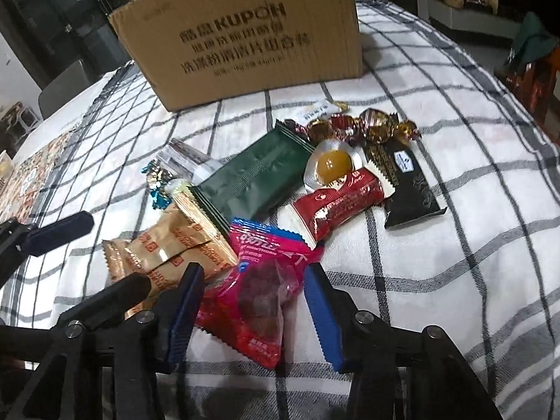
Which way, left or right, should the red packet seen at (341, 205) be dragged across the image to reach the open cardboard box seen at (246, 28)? Left
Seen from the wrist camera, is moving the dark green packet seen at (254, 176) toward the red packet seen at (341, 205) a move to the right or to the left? Right
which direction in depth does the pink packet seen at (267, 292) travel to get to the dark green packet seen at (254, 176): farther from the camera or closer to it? Farther
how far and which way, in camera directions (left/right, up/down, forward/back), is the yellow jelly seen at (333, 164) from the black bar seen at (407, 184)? Left: 0.043 m, up: 0.014 m and forward: 0.022 m
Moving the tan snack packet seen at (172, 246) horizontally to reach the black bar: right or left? Right
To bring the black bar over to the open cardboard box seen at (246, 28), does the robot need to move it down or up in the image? Up
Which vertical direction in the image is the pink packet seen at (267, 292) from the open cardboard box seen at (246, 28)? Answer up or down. Down
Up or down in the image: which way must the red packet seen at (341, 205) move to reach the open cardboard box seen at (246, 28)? Up
